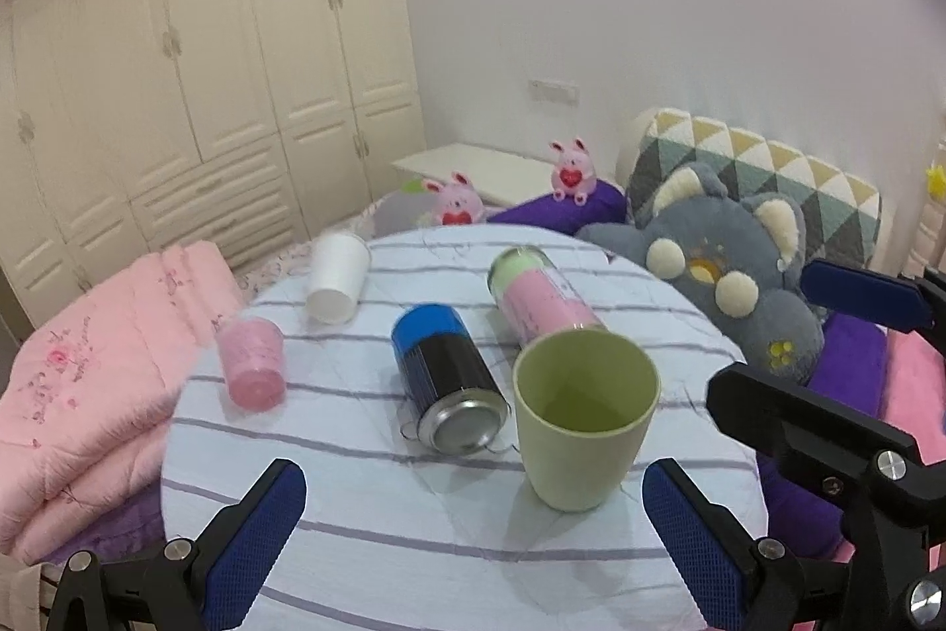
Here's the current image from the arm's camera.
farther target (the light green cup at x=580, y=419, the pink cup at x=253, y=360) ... the pink cup
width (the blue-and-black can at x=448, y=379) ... 56mm
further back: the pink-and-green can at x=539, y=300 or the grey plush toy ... the grey plush toy
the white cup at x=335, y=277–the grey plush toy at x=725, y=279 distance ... 715mm
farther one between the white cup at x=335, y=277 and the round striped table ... the white cup
